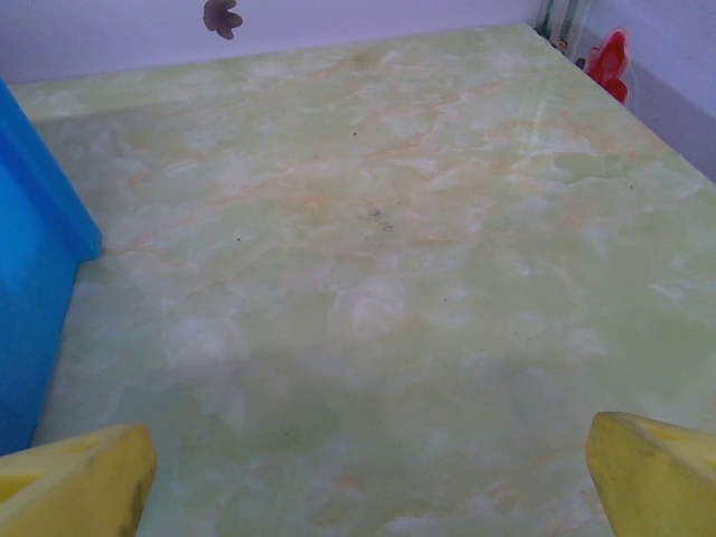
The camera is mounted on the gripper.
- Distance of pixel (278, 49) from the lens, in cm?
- 40.2 cm.
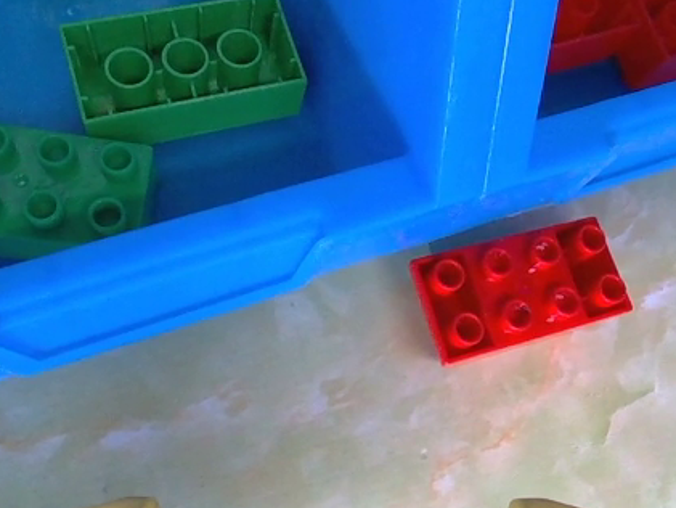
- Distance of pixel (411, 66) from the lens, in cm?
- 14.0 cm.
